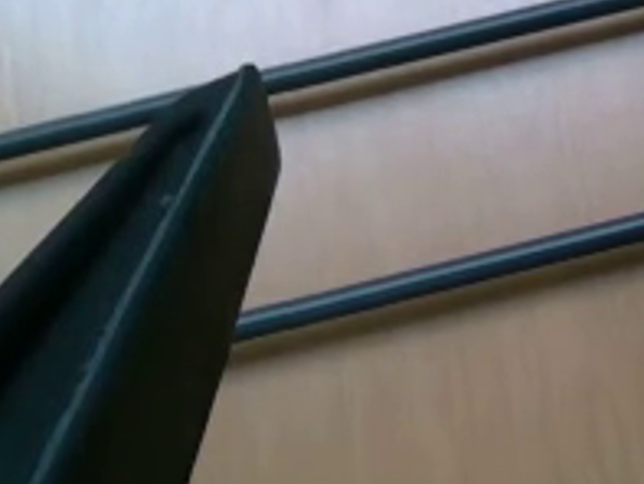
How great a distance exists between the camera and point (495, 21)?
29.28 inches

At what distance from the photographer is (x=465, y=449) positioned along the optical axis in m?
0.716

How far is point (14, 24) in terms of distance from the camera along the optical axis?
2.784 feet

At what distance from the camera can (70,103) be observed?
2.711 ft

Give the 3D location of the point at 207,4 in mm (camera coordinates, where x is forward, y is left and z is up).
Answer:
(816, 81, 176)

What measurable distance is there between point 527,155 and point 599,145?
0.168 feet

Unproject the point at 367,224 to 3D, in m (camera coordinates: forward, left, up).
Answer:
(0.757, -0.033, 0.013)

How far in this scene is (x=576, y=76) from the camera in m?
0.740

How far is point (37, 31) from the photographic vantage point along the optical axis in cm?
84.3

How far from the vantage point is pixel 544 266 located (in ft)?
2.347

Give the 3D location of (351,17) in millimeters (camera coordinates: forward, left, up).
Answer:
(789, -22, 164)

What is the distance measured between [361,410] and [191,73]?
0.888 ft

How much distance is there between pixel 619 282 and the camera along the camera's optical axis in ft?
2.326

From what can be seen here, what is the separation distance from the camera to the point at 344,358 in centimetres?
74.6

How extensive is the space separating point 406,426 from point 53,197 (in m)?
0.300

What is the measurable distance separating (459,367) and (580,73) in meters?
0.223
